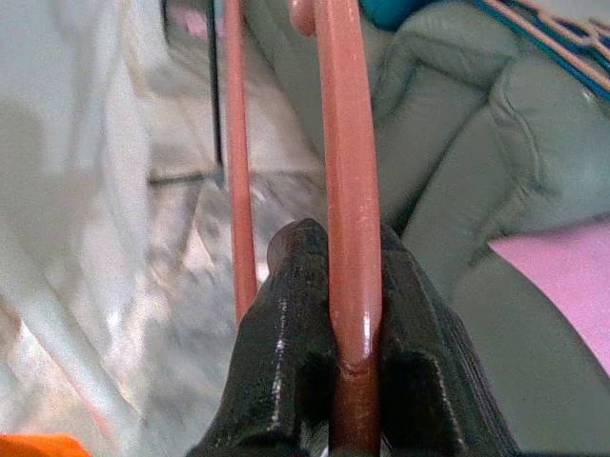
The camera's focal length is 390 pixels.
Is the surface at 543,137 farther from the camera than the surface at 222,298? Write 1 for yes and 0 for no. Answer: 0
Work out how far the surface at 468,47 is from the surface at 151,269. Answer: 72.8 cm
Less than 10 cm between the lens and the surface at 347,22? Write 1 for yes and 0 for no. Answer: 1
